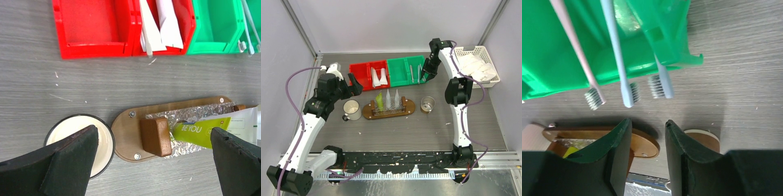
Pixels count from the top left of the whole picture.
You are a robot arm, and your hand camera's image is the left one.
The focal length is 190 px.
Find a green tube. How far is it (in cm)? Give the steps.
Position in the image: (199, 130)
Edges: (200, 120), (204, 147)
Span in pixels = sqrt((204 - 200)^2 + (147 - 120)^2) = 27 px
Physical span ≈ 3.9 cm
Distance from the camera = focal length * physical span / span in pixels = 190 * 3.9 / 27 = 27.4 cm
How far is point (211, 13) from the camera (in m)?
0.465
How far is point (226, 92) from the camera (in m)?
0.485
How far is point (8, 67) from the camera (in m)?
0.301
